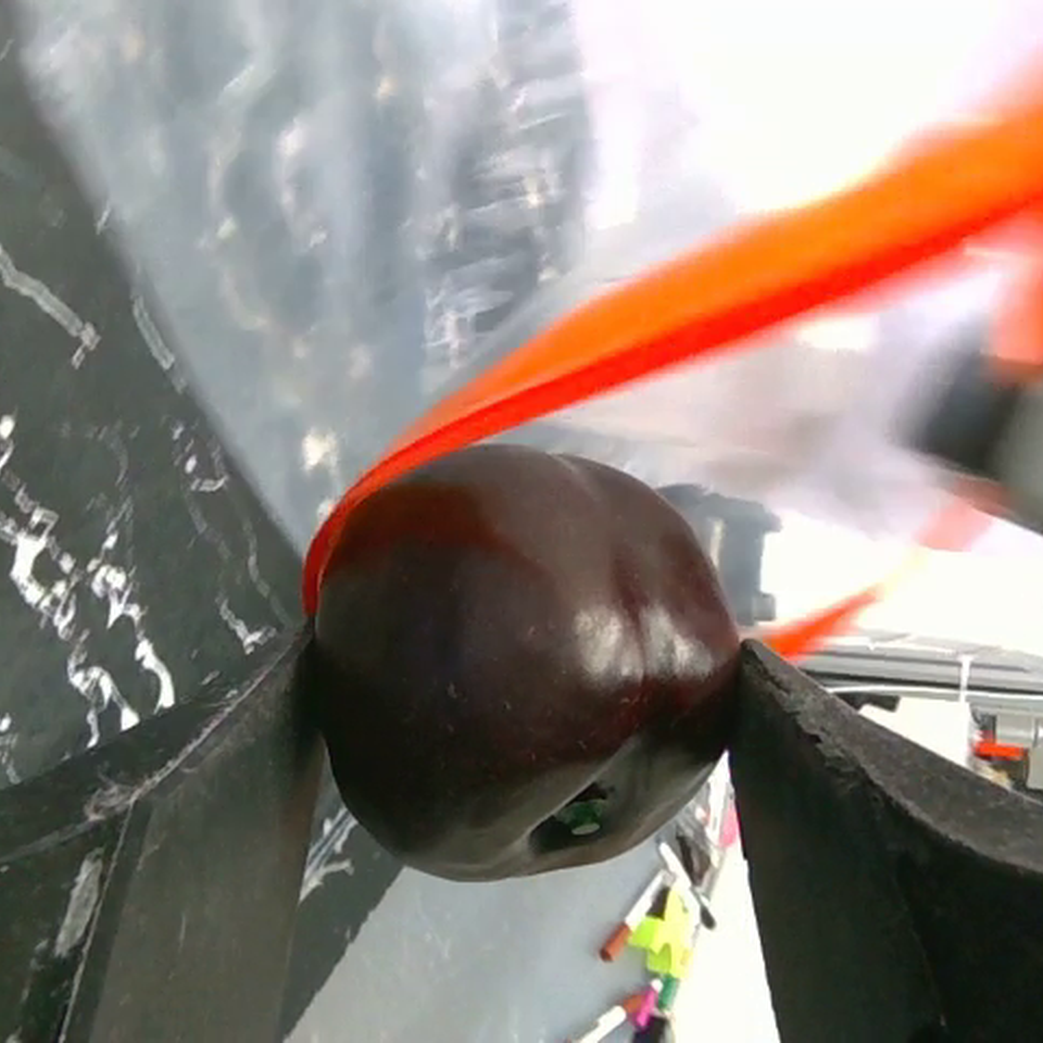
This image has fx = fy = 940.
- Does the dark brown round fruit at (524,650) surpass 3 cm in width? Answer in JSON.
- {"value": true}
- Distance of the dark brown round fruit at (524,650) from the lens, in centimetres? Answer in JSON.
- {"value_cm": 11.2}
